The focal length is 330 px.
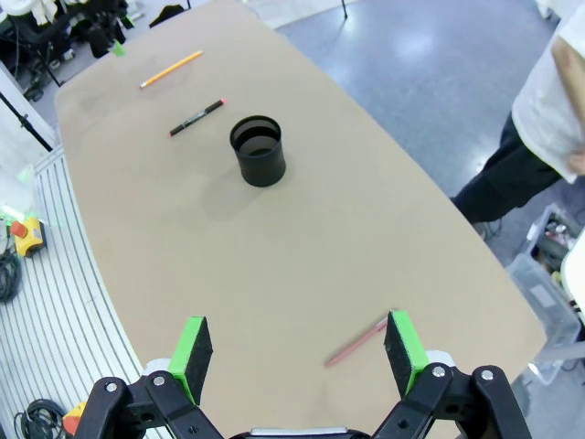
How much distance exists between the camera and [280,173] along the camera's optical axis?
0.575 meters

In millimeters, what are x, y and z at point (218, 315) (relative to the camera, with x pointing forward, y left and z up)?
(505, 118, -136)

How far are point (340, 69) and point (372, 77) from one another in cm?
21.1

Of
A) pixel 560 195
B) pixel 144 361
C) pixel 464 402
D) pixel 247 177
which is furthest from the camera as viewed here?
pixel 560 195

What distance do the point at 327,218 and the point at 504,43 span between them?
2787 mm

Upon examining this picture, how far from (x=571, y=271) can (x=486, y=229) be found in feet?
3.635

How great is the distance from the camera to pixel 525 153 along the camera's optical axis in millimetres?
768

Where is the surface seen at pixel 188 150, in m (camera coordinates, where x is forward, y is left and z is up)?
(0.620, 0.206, 0.155)

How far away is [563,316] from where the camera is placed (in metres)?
1.235

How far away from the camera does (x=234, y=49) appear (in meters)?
0.727

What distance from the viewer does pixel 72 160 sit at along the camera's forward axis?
2.075 ft

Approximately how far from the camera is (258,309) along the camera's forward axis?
0.506m

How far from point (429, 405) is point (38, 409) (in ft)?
2.826

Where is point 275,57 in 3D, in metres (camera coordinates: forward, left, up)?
(0.707, 0.042, 0.402)

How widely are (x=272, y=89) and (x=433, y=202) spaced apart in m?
0.403

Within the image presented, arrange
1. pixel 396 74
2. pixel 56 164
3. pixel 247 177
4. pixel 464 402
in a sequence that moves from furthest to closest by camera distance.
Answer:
pixel 396 74
pixel 56 164
pixel 247 177
pixel 464 402

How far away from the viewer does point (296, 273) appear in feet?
1.721

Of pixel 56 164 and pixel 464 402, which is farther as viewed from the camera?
pixel 56 164

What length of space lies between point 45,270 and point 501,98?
2580 millimetres

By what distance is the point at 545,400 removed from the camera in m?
1.191

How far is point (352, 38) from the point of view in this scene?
81.96 inches

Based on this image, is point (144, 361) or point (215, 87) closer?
point (144, 361)
